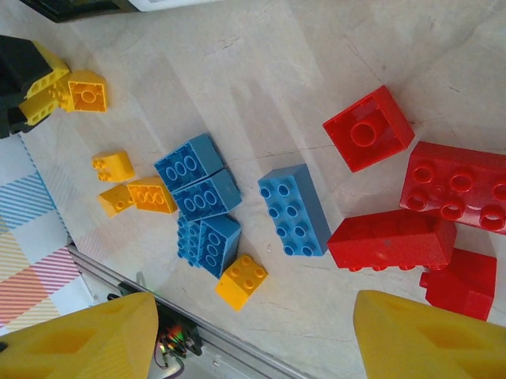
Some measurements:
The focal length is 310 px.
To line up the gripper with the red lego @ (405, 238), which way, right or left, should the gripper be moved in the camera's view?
right
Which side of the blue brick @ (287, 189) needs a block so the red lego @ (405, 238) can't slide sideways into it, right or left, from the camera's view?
right
